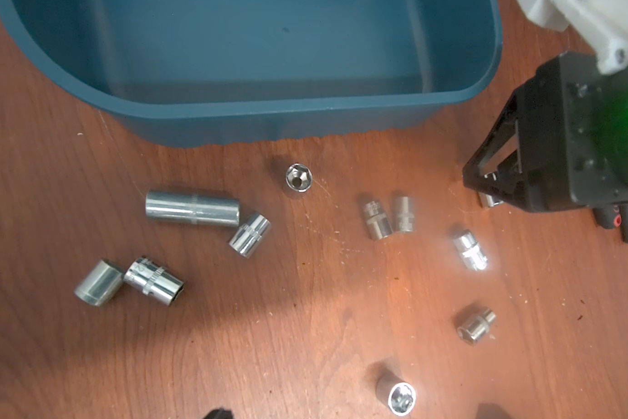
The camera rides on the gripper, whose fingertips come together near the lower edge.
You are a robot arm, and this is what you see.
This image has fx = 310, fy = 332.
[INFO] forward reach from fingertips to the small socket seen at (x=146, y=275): 7.5cm
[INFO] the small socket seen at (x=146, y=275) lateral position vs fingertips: 11.3cm left
